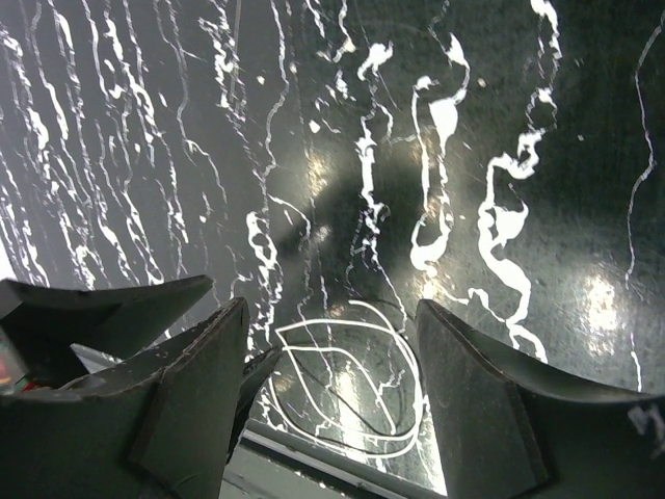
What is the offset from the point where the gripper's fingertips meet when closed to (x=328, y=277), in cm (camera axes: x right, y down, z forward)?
(-0.3, -0.4, 12.8)

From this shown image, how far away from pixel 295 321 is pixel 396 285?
0.314 ft

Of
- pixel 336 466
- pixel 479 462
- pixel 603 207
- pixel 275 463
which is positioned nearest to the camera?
pixel 479 462

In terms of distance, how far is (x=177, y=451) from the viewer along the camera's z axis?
82 millimetres

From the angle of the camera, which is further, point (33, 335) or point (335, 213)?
point (335, 213)

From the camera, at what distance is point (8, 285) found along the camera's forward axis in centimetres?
19.2

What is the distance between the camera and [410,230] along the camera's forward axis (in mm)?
232

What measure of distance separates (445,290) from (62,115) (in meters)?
0.403

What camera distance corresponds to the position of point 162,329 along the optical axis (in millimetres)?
276

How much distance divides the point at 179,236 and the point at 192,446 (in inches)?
11.44

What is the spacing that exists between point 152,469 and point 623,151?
0.197m

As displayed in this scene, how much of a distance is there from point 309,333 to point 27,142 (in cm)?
40.8

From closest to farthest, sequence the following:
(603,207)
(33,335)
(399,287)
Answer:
1. (603,207)
2. (33,335)
3. (399,287)

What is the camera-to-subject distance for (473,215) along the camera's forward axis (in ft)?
0.691

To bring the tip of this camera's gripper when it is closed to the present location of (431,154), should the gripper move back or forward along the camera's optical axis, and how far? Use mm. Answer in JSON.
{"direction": "forward", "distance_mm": 63}

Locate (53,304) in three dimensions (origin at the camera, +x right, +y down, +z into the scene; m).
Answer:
(-0.143, 0.025, 0.203)

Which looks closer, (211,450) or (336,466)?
(211,450)

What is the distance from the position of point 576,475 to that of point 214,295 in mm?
330

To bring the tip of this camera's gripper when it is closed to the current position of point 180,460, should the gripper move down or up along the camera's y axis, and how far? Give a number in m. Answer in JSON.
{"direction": "down", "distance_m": 0.024}

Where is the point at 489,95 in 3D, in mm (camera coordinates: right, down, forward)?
(71, -74, 188)

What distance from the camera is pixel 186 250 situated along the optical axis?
356 mm

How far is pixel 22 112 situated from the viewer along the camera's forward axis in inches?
17.34

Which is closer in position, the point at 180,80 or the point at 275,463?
the point at 180,80

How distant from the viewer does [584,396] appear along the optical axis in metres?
0.062

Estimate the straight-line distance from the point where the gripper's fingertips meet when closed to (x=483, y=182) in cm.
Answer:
10.7

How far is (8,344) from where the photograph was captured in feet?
0.579

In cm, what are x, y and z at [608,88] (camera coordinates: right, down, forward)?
(11.1, -6.7, 16.4)
